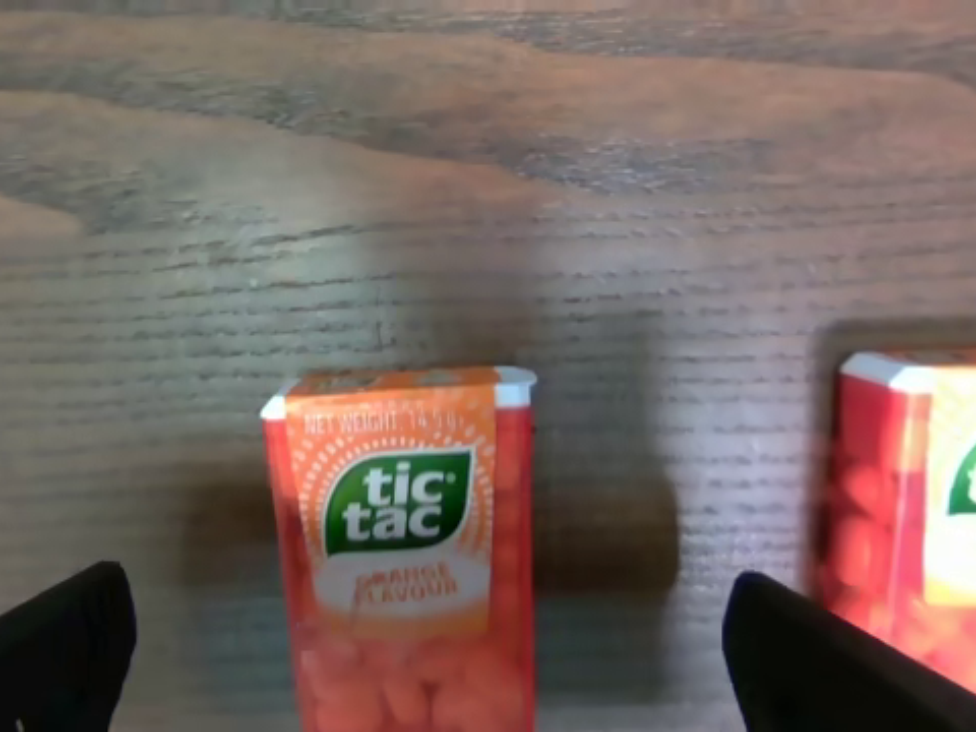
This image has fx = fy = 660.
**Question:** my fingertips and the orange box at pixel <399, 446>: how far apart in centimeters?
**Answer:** 2.6cm

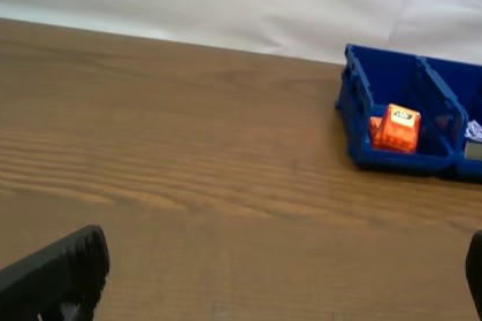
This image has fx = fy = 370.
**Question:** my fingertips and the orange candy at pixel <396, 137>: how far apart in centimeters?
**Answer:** 31.3cm

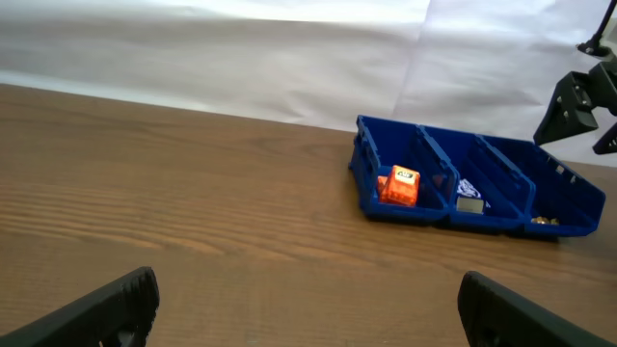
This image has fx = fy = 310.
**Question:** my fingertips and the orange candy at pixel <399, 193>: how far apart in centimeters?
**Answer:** 31.3cm

